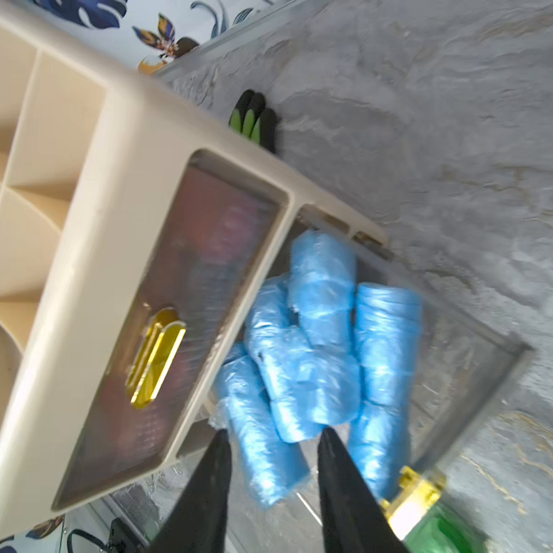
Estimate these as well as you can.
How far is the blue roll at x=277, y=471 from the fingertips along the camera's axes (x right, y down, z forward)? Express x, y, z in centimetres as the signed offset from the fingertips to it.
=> -0.1, 7.2, 10.8
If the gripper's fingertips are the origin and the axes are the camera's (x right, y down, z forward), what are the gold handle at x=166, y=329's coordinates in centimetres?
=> -5.1, -2.6, 4.7
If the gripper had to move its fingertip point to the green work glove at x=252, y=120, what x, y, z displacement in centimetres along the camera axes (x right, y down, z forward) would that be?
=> -3.2, -22.9, 29.7
